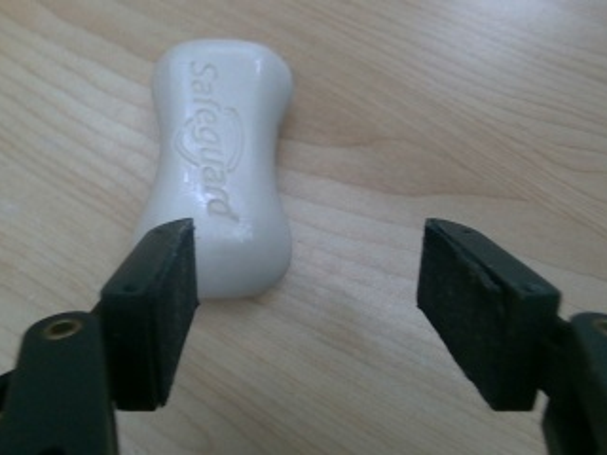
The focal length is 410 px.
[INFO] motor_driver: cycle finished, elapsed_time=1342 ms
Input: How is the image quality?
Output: Slightly soft and grainy
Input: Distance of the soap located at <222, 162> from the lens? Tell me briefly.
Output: The soap located at <222, 162> lies at roughly 12.5 centimetres from the camera.
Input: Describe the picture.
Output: A white Safeguard soap bar lies on a light wood-grain surface, with two dark gripper fingers reaching in from the bottom of the view.
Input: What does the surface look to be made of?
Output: Light-coloured wood or wood-look laminate
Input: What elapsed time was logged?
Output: The logged elapsed time was 1342 ms.
